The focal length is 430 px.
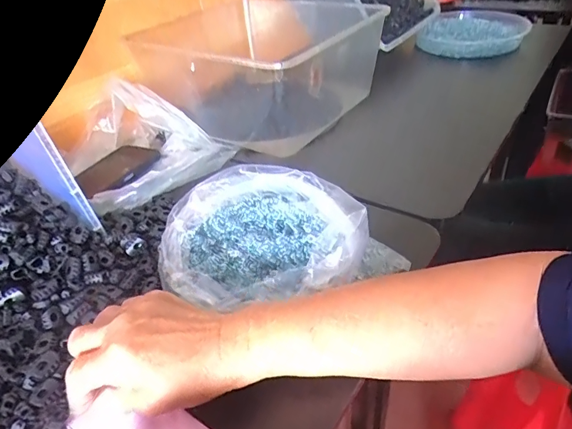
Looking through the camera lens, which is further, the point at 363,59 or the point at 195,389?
the point at 363,59

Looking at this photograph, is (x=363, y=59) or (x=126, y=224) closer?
(x=126, y=224)

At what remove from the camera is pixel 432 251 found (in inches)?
19.36

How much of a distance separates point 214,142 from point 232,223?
7.59 inches

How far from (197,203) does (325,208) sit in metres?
0.13

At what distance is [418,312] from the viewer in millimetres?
306

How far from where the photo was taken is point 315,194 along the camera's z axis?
1.474 ft

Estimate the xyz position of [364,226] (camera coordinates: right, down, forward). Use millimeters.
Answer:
(73, 11, 401)

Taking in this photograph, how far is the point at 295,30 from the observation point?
0.79 metres

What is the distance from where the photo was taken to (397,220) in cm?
48.5

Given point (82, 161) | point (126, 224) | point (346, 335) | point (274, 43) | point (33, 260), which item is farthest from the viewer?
point (274, 43)

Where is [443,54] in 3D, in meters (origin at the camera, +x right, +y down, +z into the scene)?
(0.304, -0.309, 0.829)

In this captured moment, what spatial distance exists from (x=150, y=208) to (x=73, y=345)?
0.21 meters

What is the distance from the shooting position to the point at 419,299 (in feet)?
1.03

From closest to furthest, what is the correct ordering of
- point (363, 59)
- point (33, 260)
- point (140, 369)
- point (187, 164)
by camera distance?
1. point (140, 369)
2. point (33, 260)
3. point (187, 164)
4. point (363, 59)

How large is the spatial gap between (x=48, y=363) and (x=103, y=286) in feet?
0.28

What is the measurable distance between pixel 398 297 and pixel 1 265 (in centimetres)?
34.2

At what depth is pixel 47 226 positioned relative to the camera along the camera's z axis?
420 millimetres

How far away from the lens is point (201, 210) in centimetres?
44.0

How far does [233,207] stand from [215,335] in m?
0.21

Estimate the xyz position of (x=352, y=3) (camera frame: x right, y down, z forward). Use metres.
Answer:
(0.107, -0.339, 0.692)

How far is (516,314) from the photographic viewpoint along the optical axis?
29.5cm

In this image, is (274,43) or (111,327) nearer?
(111,327)
